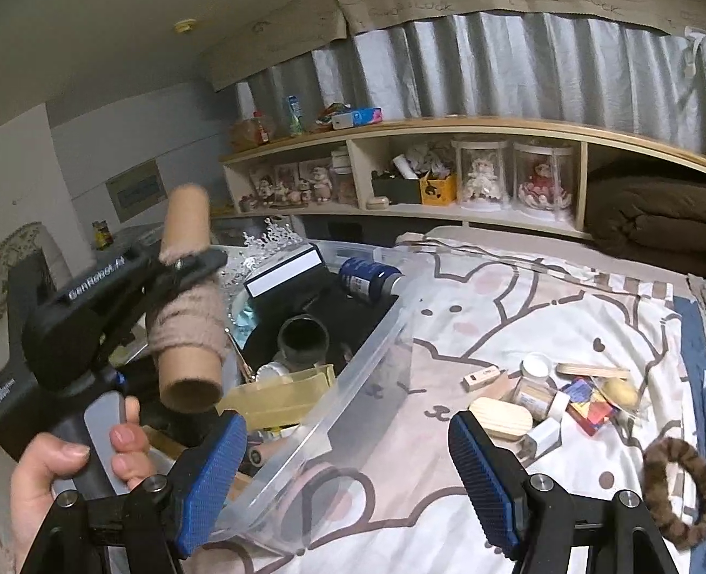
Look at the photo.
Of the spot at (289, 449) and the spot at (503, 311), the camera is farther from the spot at (503, 311).
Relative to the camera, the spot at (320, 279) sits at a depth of 0.38 m.
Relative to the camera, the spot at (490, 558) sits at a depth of 0.24 m.
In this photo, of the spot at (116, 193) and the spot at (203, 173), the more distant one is the spot at (203, 173).
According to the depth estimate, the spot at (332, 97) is 1.22 m from the camera.
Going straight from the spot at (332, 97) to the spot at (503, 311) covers 1.11 m.
